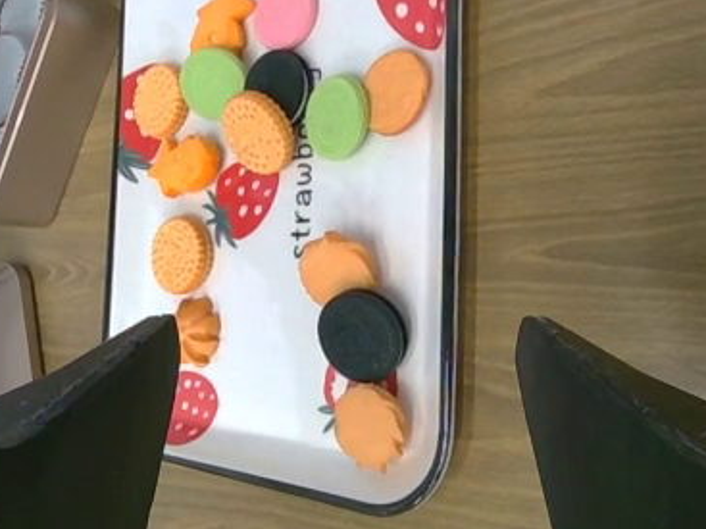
With x increasing toward the image's left edge, which of the black cookie near (x=364, y=335) or the orange cookie near (x=256, y=124) has the larger x? Return JSON.
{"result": "the orange cookie"}
To push the orange cookie near (x=256, y=124) away from the black cookie near (x=364, y=335), should I put my hand on the left or right side of the orange cookie near (x=256, y=124), as seen from the camera? Return JSON.
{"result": "right"}
Suppose the picture is drawn on a screen starting at its top row. Which shows up first, the orange cookie near (x=256, y=124) or the black cookie near (x=364, y=335)? Return JSON.
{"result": "the orange cookie"}
If the photo were a map with north at the top, would the pink cookie near (x=287, y=8) be south of the orange cookie near (x=256, y=124)? Return JSON.
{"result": "no"}
